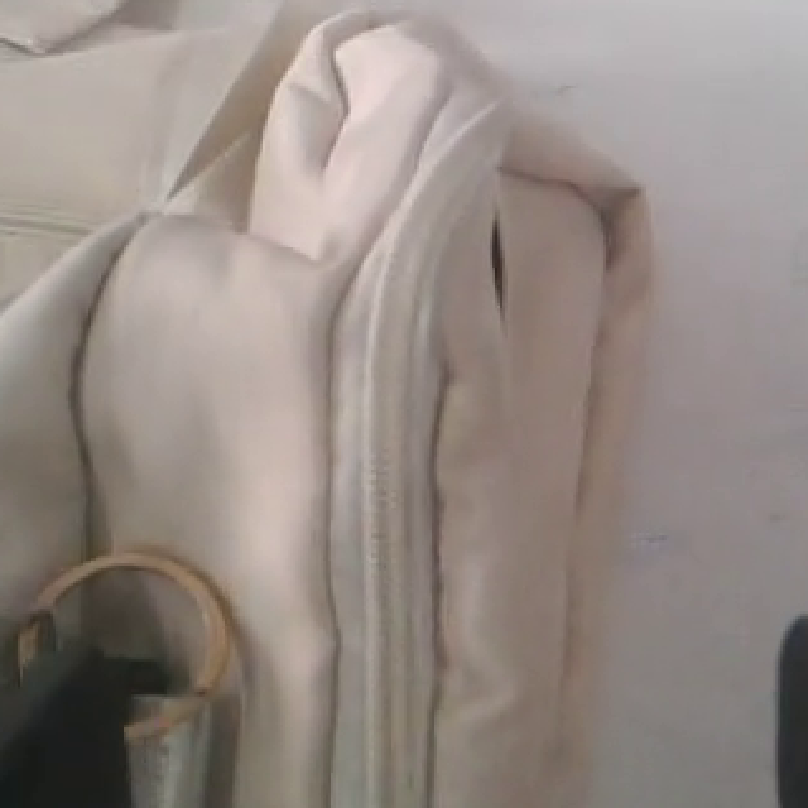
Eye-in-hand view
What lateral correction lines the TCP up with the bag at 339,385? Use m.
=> left 0.013 metres
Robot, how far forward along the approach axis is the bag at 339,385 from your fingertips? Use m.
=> 0.074 metres
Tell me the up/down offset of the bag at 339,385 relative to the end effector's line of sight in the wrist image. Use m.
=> up 0.011 metres
